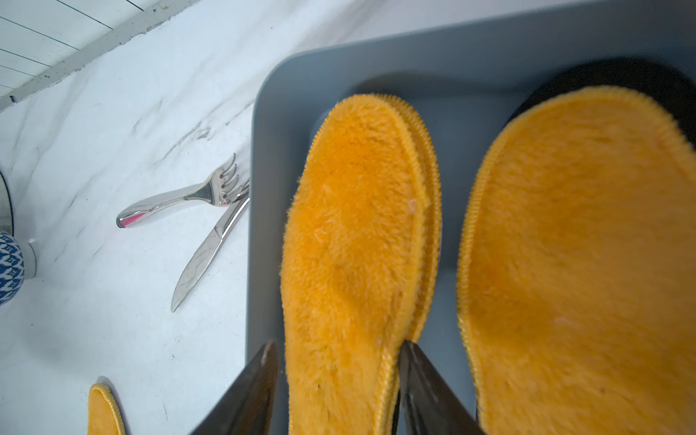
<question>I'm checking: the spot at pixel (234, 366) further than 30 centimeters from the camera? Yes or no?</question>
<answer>No.</answer>
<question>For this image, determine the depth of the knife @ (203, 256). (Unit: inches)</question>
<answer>7.8 inches.</answer>
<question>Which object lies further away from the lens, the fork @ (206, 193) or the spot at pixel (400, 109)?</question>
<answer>The fork @ (206, 193).</answer>
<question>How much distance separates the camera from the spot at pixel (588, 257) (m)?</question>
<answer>0.083 meters.</answer>
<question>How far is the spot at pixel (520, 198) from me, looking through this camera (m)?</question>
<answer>0.092 meters.</answer>
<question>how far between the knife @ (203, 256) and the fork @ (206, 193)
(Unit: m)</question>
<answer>0.048 meters.</answer>
